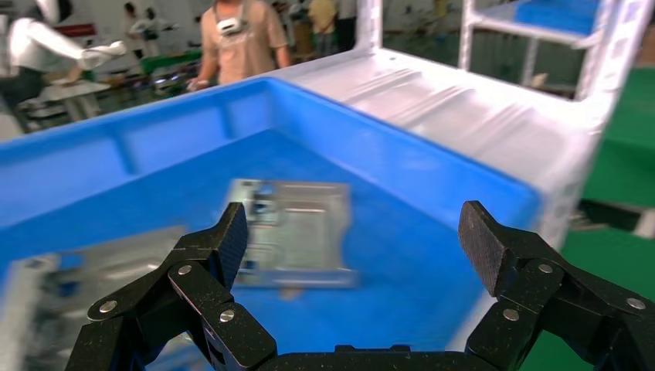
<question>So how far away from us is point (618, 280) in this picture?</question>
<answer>Around 583 mm.</answer>
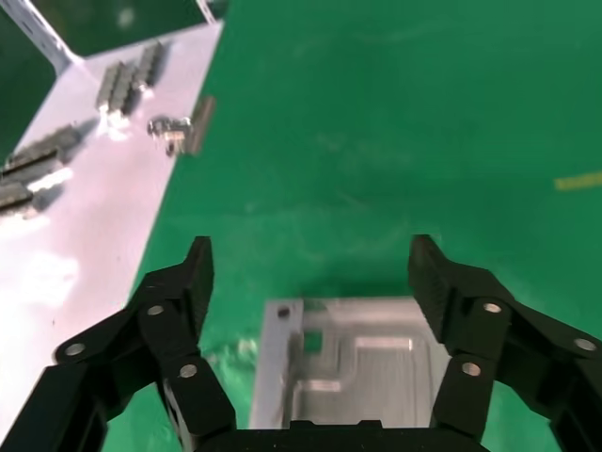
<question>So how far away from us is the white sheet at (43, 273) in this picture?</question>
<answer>Around 524 mm.</answer>
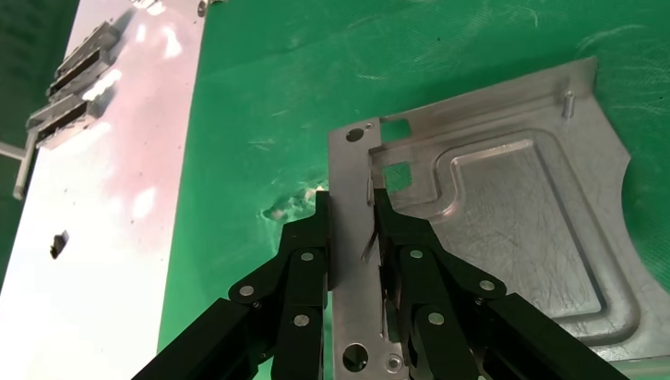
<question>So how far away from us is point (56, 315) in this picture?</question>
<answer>Around 497 mm.</answer>
